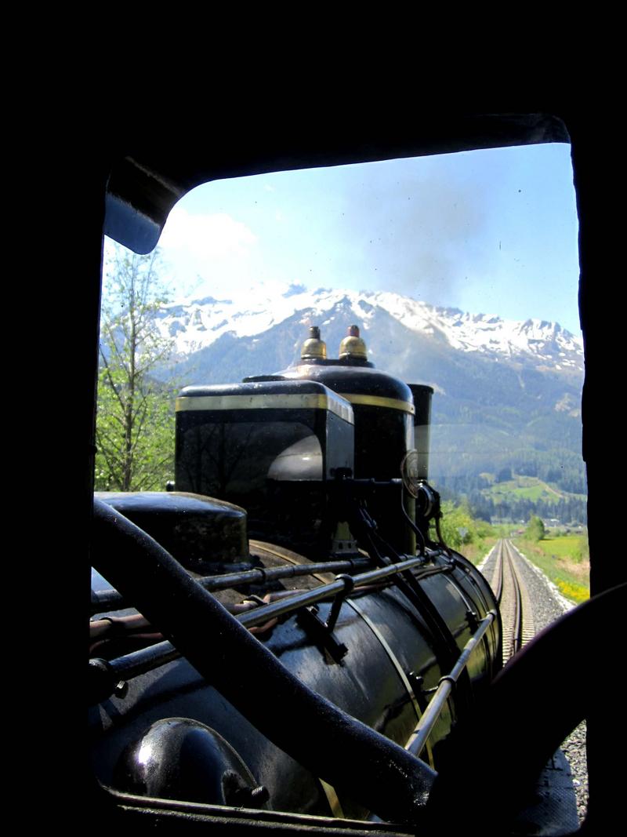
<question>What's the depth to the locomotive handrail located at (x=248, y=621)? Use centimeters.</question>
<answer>423.1 cm</answer>
